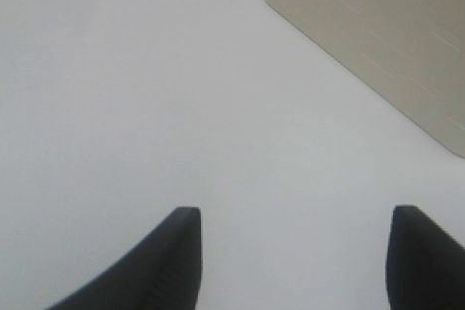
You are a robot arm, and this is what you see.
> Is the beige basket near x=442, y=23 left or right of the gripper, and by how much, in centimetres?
About 11cm to the right, I think.
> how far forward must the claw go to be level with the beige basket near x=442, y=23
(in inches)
Approx. 9in.
